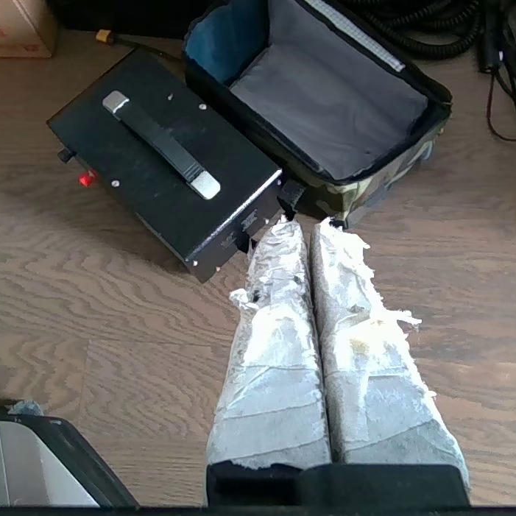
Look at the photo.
Which is farther away in this picture, the black rigid case at (206, 227) or the bag at (330, 100)?
Answer: The farther one is the bag.
need width of the black rigid case at (206, 227)
In inches, please.
Answer: The black rigid case at (206, 227): about 6.4 inches.
What's the real length of the black rigid case at (206, 227), longest dimension? In inches, please.
Answer: Best guess, 11.2 inches.
